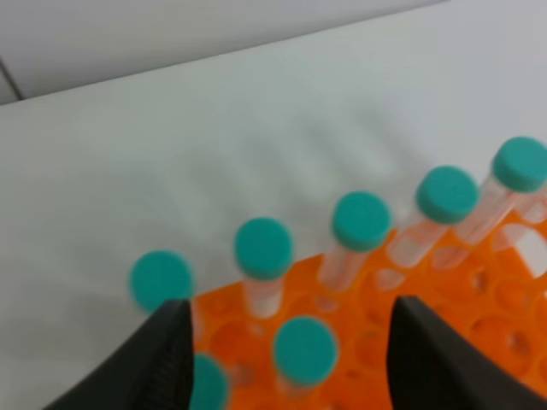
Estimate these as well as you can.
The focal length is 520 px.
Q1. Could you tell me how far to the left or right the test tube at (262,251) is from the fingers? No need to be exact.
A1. left: 8 mm

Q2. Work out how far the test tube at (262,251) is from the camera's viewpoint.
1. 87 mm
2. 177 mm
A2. 2

